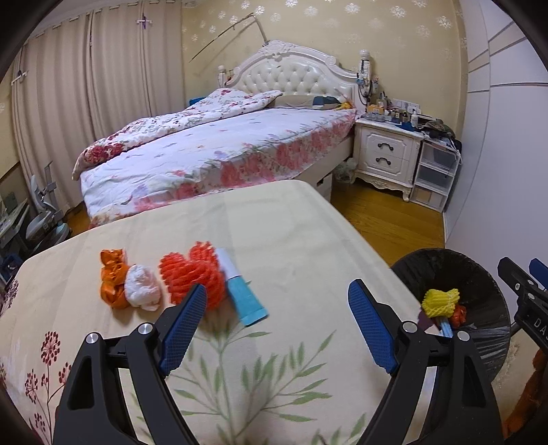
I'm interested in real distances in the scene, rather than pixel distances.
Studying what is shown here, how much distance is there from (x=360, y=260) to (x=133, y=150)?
115.7 cm

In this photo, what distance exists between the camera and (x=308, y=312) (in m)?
0.174

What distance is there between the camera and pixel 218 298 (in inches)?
6.44

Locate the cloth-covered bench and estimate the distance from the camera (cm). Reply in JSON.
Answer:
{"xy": [308, 240], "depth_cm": 24.6}

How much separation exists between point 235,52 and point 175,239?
2.800m

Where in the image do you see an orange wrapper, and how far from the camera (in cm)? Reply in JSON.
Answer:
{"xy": [111, 277], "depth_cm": 16.4}

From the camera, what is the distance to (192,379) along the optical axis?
0.414ft

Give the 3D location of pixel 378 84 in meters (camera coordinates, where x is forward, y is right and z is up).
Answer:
(1.370, 0.902, 1.301)

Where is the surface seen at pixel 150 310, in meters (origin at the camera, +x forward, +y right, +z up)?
(0.168, -0.125, -0.079)

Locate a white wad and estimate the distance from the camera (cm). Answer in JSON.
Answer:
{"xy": [142, 289], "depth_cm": 16.3}

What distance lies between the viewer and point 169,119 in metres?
1.389

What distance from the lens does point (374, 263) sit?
210 mm

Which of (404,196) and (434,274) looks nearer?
(434,274)

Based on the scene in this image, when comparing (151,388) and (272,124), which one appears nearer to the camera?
(151,388)

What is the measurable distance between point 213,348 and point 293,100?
186.8cm

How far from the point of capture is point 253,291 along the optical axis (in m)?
0.196

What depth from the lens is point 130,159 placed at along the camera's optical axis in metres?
0.705

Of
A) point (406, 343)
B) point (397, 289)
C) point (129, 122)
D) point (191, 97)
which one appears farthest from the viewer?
point (191, 97)

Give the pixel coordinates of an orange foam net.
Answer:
(192, 274)

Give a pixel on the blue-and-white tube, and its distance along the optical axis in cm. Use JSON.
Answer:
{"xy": [241, 291], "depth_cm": 18.8}

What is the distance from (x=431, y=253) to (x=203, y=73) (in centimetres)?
336.0

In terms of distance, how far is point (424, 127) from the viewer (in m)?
1.149
